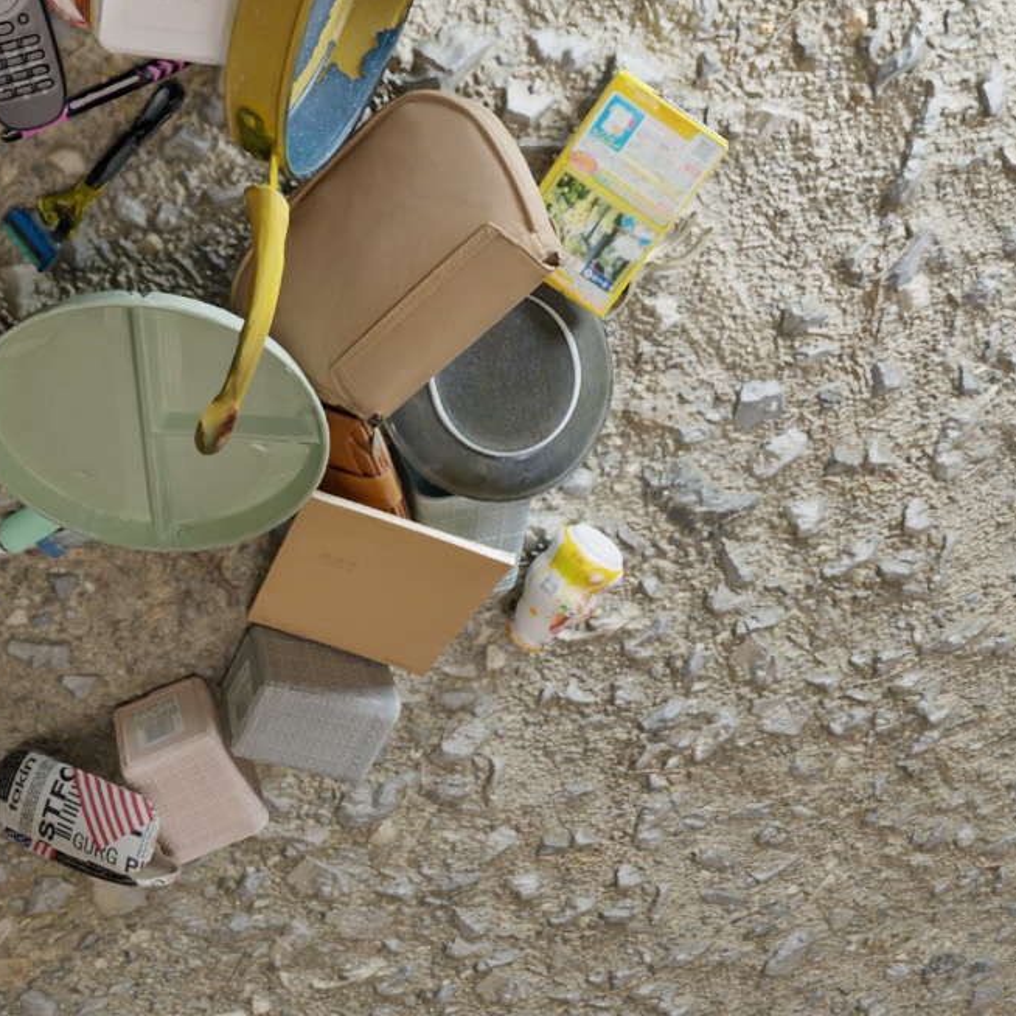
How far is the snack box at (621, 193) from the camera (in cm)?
94.3
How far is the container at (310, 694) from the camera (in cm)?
113.0
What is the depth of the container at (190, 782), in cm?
113.9
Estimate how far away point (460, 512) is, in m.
1.012
